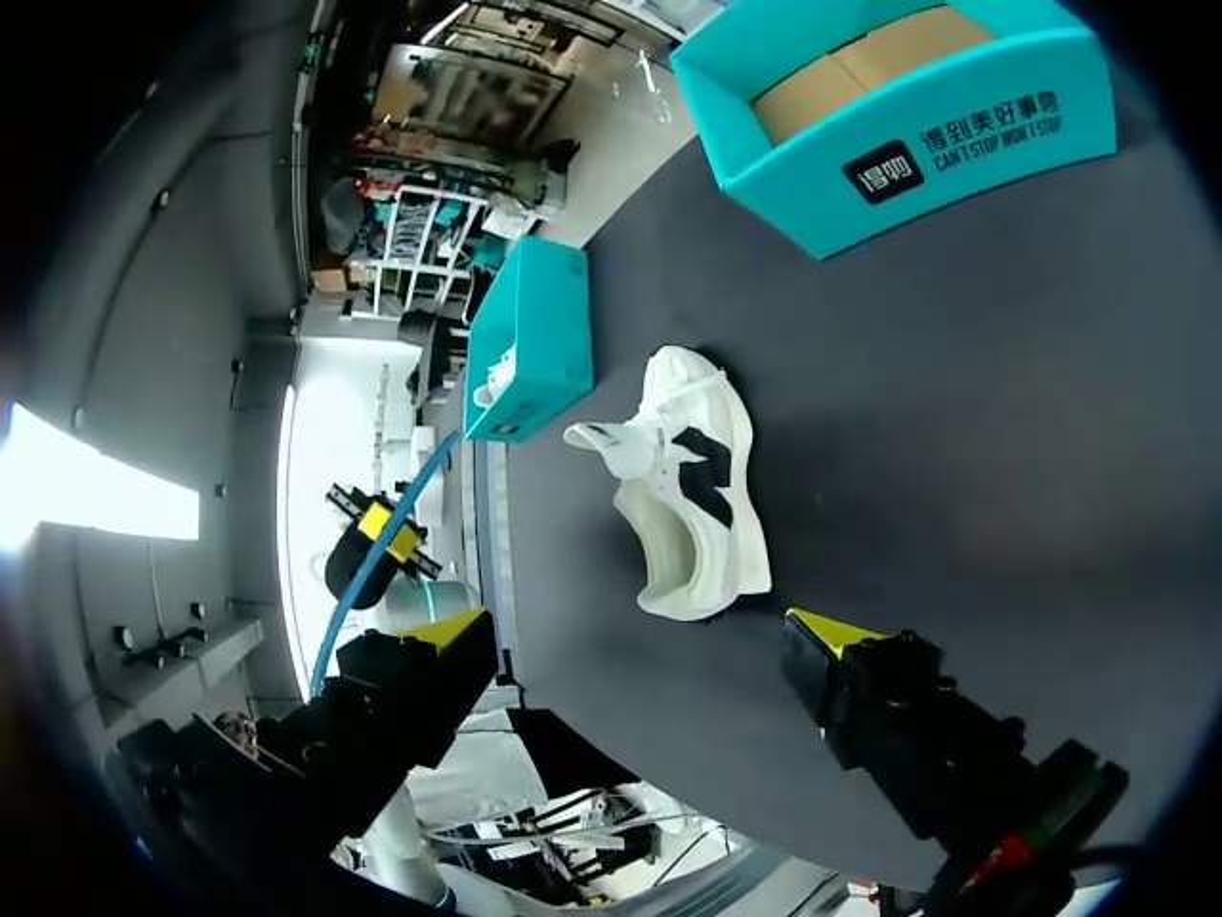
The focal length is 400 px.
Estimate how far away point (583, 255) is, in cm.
69.1
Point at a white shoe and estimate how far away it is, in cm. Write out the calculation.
Pixel: (676, 457)
Opposite edges: (643, 398), (734, 600)
Span in pixels = sqrt((734 - 643)**2 + (600 - 398)**2) = 222 px
Real span ~ 21.2 cm
Depth = focal length * real span / span in pixels = 400 * 21.2 / 222 = 38.2 cm
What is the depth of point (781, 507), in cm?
36.1
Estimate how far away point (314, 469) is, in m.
3.443
